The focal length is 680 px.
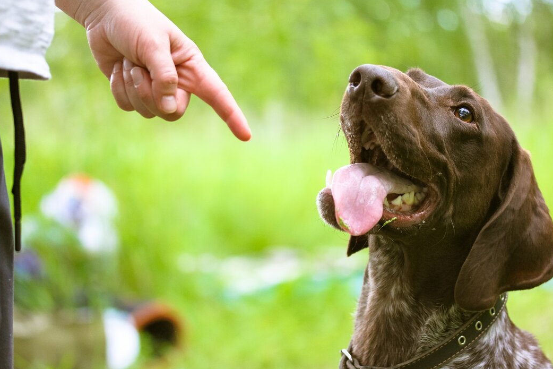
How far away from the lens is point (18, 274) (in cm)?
498

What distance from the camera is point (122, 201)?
6.39m

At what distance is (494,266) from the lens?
7.93 ft

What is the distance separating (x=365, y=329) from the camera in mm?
2678

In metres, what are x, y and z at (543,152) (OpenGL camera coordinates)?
(4.01, 0.48, -10.33)

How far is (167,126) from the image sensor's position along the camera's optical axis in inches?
390

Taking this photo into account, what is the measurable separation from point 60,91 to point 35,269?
2.14m

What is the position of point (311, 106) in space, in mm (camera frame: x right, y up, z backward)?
(709, 1592, -13925)

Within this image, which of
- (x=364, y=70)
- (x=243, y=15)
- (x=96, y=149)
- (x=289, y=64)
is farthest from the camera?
(x=289, y=64)

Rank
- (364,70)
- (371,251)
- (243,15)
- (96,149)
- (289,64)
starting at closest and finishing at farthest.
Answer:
(364,70) → (371,251) → (96,149) → (243,15) → (289,64)

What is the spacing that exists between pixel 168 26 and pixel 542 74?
14320mm

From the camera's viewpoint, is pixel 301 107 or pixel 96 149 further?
pixel 301 107

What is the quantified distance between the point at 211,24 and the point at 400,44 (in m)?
7.51

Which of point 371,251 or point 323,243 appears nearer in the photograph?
point 371,251

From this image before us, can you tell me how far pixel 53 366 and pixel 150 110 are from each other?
3.27 meters

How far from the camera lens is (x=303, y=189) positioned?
10.1 m

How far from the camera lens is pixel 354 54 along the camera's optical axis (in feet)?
38.0

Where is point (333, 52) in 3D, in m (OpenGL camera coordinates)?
(0.98, 2.27, -11.78)

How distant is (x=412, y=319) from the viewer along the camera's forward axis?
2632 millimetres

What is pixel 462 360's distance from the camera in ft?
8.18

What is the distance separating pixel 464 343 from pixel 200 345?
3721 millimetres

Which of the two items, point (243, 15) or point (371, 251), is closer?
point (371, 251)

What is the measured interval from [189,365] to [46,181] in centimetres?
212
